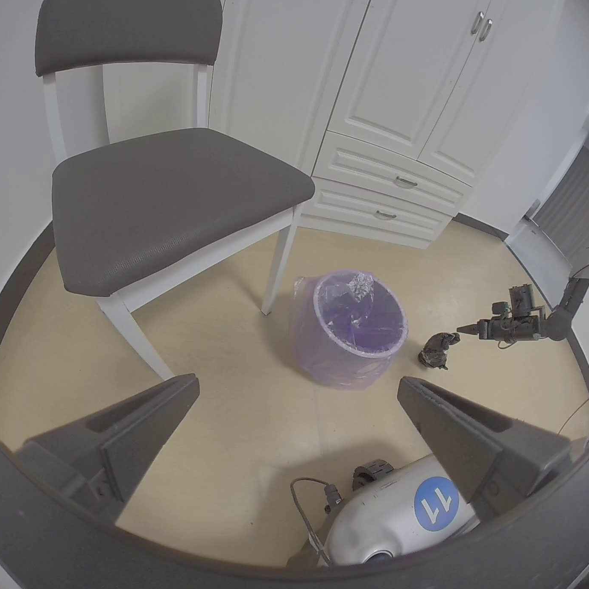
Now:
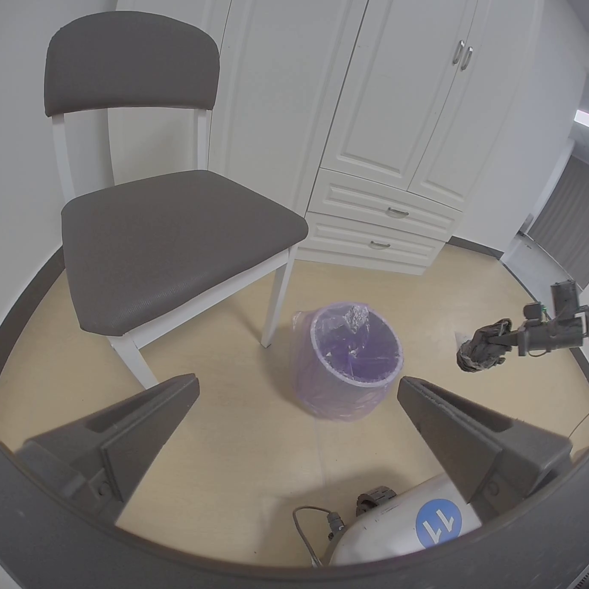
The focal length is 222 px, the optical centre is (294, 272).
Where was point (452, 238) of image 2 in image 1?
[459, 215]
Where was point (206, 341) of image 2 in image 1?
[205, 308]
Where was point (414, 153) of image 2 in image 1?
[426, 121]
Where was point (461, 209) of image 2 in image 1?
[471, 184]
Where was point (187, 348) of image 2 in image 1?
[186, 315]
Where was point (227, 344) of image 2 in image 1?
[227, 311]
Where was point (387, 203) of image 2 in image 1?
[395, 172]
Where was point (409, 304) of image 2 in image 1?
[413, 278]
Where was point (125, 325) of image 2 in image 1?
[112, 284]
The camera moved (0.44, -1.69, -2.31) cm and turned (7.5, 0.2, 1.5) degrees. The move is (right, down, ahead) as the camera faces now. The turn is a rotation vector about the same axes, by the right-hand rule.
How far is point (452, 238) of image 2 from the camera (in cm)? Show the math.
In image 1: (459, 215)
Lens distortion: too large to triangulate
Estimated depth ~ 172.5 cm
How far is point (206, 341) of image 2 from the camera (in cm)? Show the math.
In image 1: (205, 308)
Lens distortion: too large to triangulate
Estimated depth ~ 63.7 cm
